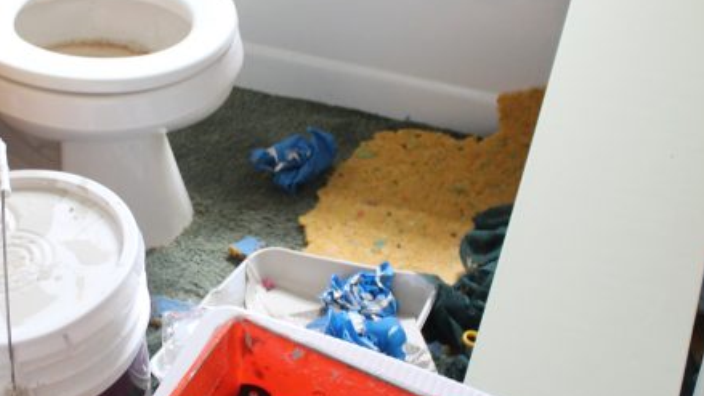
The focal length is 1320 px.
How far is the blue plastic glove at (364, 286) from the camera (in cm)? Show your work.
Endpoints: (322, 297), (395, 297)
Real size ≈ 11.1 cm
Apparent size = 395 − 322 = 73 px
Distance = focal length × real size / apparent size = 1320 × 11.1 / 73 = 200.7 cm
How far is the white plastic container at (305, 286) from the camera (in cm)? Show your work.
Endpoints: (229, 274), (428, 313)
Real size ≈ 31.8 cm
Apparent size = √((428 − 229)² + (313 − 274)²) = 203 px
Distance = focal length × real size / apparent size = 1320 × 31.8 / 203 = 206.8 cm
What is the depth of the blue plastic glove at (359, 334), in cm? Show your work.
Endpoints: (311, 322), (406, 354)
Real size ≈ 13.9 cm
Apparent size = √((406 − 311)² + (354 − 322)²) = 100 px
Distance = focal length × real size / apparent size = 1320 × 13.9 / 100 = 183.5 cm
